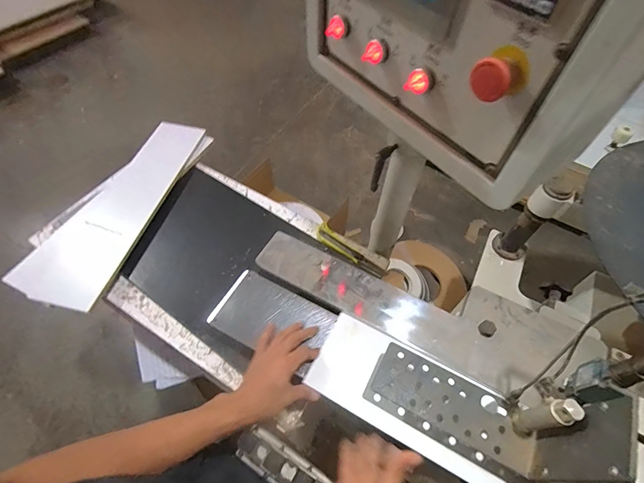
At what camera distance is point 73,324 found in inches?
59.18

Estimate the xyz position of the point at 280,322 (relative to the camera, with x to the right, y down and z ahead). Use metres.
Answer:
(-0.075, 0.148, 0.624)

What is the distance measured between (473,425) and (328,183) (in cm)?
167.6

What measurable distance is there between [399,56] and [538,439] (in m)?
0.532

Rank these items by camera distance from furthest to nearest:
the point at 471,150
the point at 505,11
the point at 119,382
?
1. the point at 119,382
2. the point at 471,150
3. the point at 505,11

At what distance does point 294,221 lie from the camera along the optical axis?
2.789 ft

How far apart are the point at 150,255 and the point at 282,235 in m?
0.323

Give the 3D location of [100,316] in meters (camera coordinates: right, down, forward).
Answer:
(-0.978, 0.332, 1.532)

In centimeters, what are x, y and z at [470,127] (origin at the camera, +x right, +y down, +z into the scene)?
(17.2, -13.1, 39.1)

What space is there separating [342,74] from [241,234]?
42.6 centimetres

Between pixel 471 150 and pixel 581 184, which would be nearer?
pixel 471 150

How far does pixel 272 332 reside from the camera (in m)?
0.606

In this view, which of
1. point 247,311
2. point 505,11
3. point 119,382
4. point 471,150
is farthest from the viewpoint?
point 119,382

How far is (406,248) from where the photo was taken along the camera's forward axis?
1.562 metres

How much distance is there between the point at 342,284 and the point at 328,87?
6.965ft

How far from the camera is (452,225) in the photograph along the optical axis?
180.2 centimetres

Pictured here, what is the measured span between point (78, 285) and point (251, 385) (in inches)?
18.68

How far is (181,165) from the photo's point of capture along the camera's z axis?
90.1cm

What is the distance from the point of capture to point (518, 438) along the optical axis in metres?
0.465

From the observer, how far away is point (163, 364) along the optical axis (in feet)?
2.873

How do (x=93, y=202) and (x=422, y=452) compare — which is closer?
(x=422, y=452)

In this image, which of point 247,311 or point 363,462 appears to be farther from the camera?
point 247,311

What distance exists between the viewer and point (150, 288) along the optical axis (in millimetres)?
745
